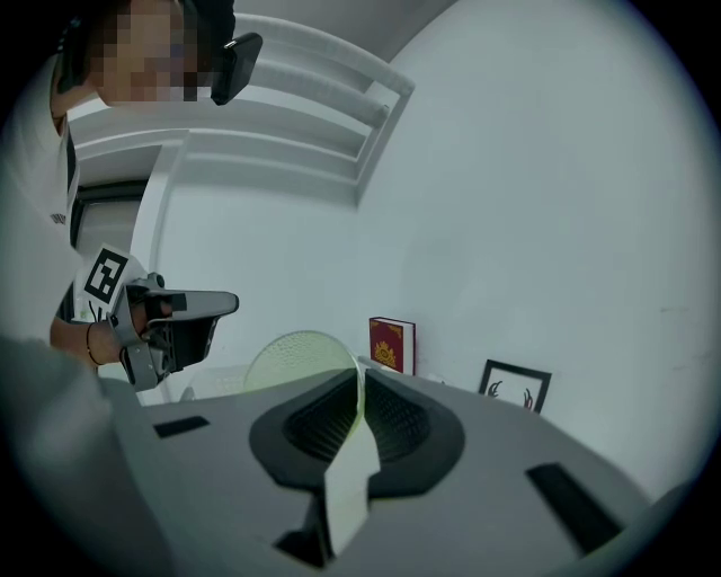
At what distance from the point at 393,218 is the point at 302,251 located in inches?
16.45

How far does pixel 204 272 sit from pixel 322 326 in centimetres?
54.9

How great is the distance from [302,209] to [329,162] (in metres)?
0.338

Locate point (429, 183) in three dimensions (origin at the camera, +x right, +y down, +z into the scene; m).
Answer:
(0.215, -0.321, 0.477)

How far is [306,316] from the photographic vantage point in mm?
733

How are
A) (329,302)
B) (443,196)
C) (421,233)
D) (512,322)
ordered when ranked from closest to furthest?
1. (512,322)
2. (443,196)
3. (421,233)
4. (329,302)

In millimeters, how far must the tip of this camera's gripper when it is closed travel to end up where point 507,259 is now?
395

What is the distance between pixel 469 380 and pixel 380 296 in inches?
17.41

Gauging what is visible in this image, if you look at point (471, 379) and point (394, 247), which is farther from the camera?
point (394, 247)

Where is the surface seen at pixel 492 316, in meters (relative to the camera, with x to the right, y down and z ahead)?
(0.301, 0.075, 0.334)

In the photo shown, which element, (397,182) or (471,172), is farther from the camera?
(397,182)

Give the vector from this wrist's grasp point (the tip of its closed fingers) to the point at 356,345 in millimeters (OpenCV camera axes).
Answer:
(-24, 271, 755)

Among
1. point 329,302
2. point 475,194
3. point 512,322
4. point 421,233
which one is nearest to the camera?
point 512,322

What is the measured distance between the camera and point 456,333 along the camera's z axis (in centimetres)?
41.4

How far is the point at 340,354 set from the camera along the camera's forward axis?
4.74 inches

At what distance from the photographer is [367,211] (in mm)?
790

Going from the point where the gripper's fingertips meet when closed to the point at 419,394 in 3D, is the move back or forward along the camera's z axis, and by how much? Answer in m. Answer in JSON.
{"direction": "back", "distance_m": 0.036}

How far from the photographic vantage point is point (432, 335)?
48.2 centimetres

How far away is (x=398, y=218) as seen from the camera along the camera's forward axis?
2.002 feet

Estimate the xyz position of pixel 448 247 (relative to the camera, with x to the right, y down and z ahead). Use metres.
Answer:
(0.239, -0.100, 0.436)

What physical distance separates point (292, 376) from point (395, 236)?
0.593 meters

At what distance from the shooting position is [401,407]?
0.229 ft

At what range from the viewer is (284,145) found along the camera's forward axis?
67.8 centimetres

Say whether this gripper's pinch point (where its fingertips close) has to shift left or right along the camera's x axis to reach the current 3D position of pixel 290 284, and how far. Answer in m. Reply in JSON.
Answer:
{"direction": "left", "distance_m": 0.304}

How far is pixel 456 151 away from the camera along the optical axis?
1.252ft

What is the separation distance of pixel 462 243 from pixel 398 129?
60.4 cm

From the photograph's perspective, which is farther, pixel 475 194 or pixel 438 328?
pixel 438 328
